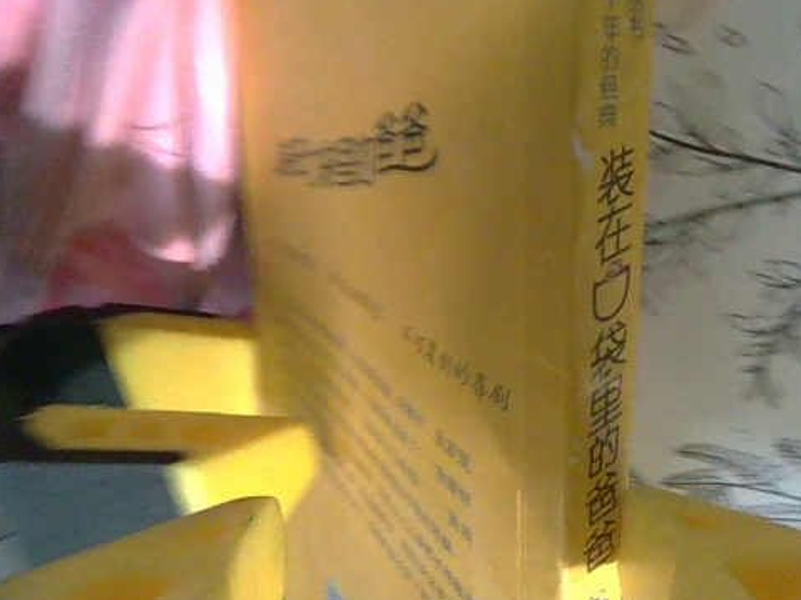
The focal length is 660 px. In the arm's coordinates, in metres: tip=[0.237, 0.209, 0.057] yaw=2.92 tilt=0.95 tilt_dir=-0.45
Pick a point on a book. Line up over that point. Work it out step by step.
Book: pixel (443, 37)
Going straight down, the gripper lands at: (506, 496)
Offset right in the picture ≈ -0.016 m
Offset up in the picture ≈ 0.068 m
Picture right, in the arm's axes = (cos(yaw), sin(yaw)) = (cos(2.92), sin(2.92)) = (-0.976, 0.220)
Picture up, in the arm's axes = (-sin(yaw), cos(yaw)) = (-0.220, -0.976)
Move = offset right × picture right + offset up × picture up = -0.016 × (-0.976, 0.220) + 0.068 × (-0.220, -0.976) = (0.001, -0.070) m
Target = tip + move = (0.237, 0.209) + (0.001, -0.070) = (0.238, 0.139) m
Length of the move = √(0.001² + (-0.070)²) = 0.070 m
Lined up before moving (within 0.02 m)? 0.070 ≥ 0.02, so no
